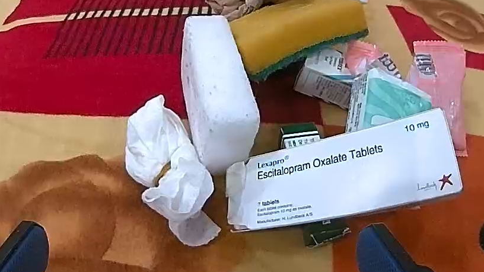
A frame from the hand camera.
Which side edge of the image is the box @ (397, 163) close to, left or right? right
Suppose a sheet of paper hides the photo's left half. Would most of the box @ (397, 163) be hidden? no
